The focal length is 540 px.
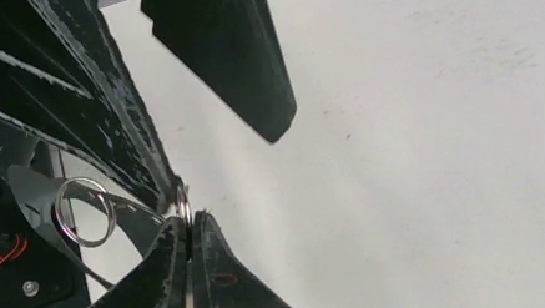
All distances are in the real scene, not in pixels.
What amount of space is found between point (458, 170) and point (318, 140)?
0.13m

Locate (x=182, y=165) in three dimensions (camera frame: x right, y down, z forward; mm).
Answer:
(-88, 11, 513)

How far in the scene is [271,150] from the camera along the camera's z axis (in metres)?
0.52

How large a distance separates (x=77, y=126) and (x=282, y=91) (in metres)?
0.07

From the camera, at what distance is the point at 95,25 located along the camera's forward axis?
0.435 feet

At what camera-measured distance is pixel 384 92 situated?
56.2cm

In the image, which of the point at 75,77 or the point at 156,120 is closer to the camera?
the point at 75,77

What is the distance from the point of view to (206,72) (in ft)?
0.63

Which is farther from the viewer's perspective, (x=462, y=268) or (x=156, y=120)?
(x=156, y=120)

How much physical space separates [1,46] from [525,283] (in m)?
0.43

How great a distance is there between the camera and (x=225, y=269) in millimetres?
101

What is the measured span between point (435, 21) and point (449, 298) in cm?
31.4

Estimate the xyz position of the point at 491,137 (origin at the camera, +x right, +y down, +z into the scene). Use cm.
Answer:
(20.0, -1.5, 53.0)

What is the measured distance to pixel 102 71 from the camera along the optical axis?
135 millimetres

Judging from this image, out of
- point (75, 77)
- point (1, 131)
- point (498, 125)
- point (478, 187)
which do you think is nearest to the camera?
point (75, 77)

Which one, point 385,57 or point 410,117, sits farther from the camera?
point 385,57

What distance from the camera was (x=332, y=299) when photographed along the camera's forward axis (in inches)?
17.35

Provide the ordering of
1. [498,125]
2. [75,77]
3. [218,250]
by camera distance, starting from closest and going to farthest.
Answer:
[218,250] < [75,77] < [498,125]

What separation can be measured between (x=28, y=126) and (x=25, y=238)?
0.34 metres

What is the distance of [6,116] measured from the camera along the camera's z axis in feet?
0.52

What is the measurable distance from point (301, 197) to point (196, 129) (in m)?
0.13

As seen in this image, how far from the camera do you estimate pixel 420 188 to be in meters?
0.50

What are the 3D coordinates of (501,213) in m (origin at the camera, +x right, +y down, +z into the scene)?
(0.191, 0.051, 0.485)
